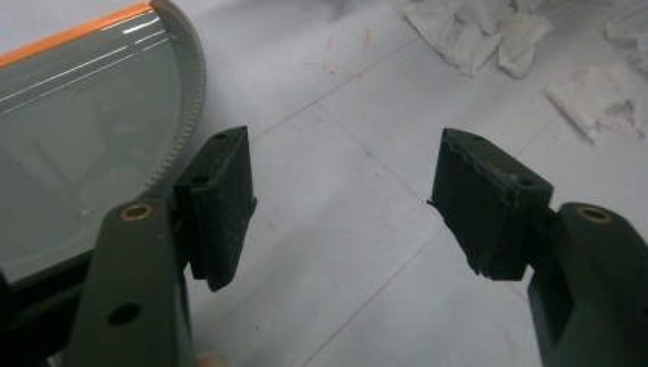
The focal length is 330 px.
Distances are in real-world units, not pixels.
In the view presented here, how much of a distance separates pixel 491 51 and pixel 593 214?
166 mm

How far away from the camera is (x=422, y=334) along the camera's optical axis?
0.428ft

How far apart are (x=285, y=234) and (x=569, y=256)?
0.347 ft

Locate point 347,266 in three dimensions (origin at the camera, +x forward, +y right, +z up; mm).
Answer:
(141, 10, -35)

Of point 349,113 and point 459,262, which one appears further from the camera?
point 349,113

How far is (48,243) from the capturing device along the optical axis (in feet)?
0.456

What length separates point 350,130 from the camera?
17.4 cm

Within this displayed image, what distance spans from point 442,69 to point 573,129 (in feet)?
0.259

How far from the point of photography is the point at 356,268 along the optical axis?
0.463ft

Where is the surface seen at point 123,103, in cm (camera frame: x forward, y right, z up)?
(17.2, -10.5, 4.2)

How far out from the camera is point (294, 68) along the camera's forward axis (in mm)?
192

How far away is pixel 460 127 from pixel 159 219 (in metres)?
0.157

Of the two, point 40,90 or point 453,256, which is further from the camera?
point 40,90

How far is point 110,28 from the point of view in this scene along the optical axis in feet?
0.629

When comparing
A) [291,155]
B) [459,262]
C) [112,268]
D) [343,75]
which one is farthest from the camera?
[343,75]

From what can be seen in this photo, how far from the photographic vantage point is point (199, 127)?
16.9 cm

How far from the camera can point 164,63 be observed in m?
0.186

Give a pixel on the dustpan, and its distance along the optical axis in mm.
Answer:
(84, 144), 160 mm
